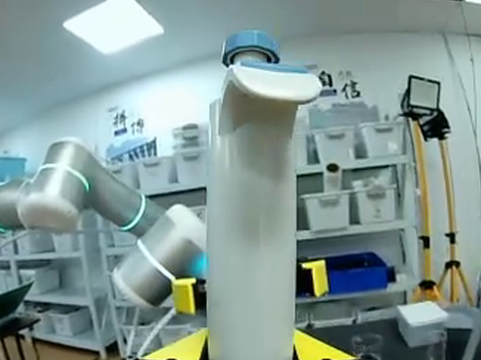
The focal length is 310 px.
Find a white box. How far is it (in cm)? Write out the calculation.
Position in the image: (328, 210)
Edges: (307, 213), (348, 209)
Size in the image = √((348 − 307)² + (213 − 209)²) = 41 px
Physical size ≈ 26.0 cm
Depth = focal length × physical size ÷ size in the image = 310 × 26.0 ÷ 41 = 196.6 cm
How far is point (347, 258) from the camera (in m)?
2.373
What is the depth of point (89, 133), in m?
2.903
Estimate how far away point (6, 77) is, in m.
2.047
